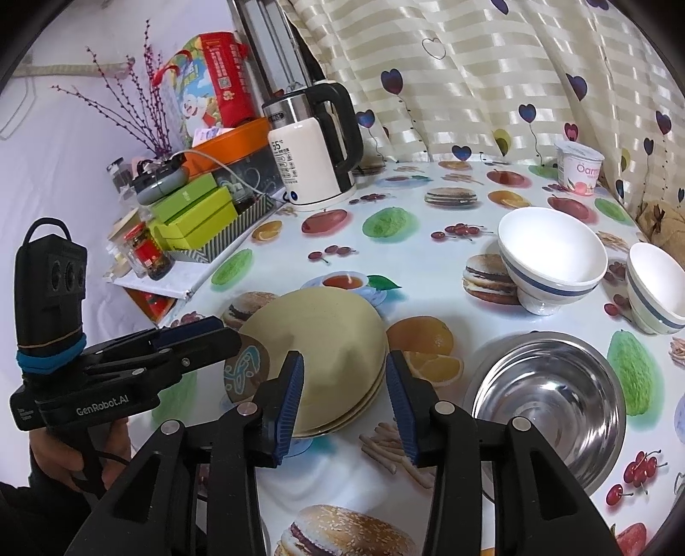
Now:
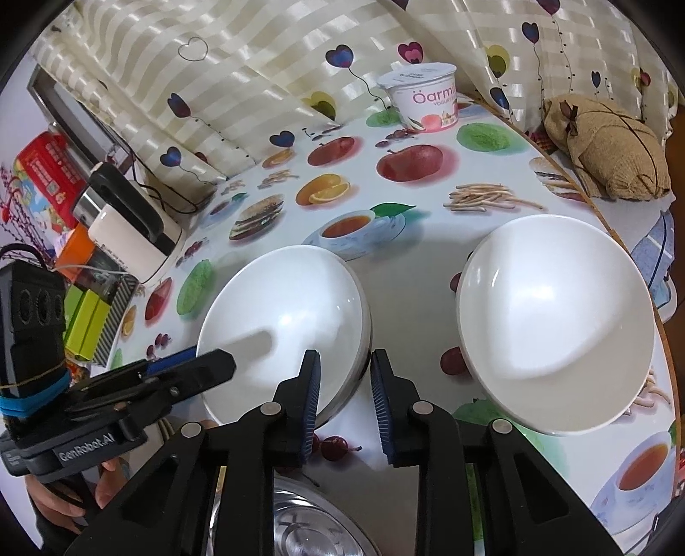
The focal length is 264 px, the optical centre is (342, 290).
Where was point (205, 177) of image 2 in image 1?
[381, 150]
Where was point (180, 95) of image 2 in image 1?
[402, 74]
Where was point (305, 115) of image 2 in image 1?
[485, 143]
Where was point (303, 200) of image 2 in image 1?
[496, 200]
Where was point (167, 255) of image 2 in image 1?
[341, 192]
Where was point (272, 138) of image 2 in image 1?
[454, 147]
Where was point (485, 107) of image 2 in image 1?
[609, 191]
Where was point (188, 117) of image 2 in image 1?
[394, 95]
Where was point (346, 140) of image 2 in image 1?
[516, 174]
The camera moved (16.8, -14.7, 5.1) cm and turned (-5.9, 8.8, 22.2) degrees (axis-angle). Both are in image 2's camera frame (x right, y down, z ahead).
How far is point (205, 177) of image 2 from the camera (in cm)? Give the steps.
Same point in image 1: (381, 150)
Lens distortion: too large to triangulate
Depth by eye ≈ 49.6 cm
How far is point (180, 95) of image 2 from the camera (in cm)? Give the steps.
Same point in image 1: (402, 74)
Lens distortion: too large to triangulate
Depth by eye ≈ 30.6 cm
